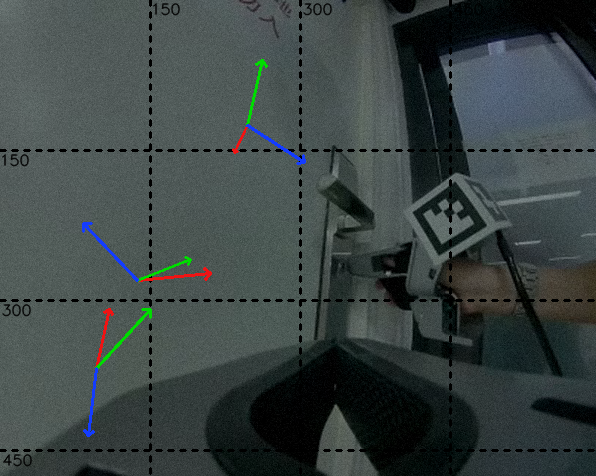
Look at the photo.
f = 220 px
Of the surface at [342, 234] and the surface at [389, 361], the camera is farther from the surface at [342, 234].
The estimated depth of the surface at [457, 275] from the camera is 18.5cm.
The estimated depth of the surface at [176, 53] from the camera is 16.3cm.
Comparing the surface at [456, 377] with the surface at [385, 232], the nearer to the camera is the surface at [456, 377].
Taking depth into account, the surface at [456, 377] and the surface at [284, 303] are 20.2cm apart.
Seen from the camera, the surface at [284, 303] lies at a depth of 25.0cm.
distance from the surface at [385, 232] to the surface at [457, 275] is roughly 21.4cm
